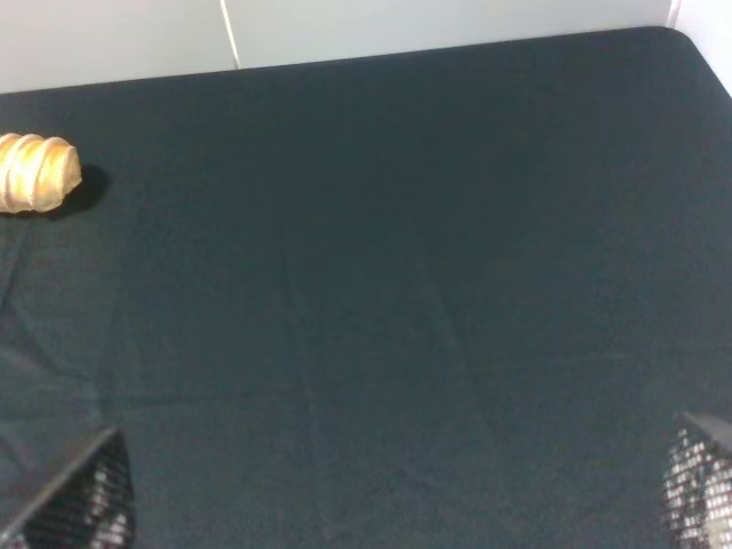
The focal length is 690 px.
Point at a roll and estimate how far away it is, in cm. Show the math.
Position in the image: (37, 172)
Edge pixels: (41, 136), (41, 212)
Size in pixels = 212 - 136 = 76 px
Actual size ≈ 5.7 cm
Depth = focal length × actual size / size in pixels = 690 × 5.7 / 76 = 51.8 cm
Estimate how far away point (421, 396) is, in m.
0.397
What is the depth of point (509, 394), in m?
0.394
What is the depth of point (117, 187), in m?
0.549
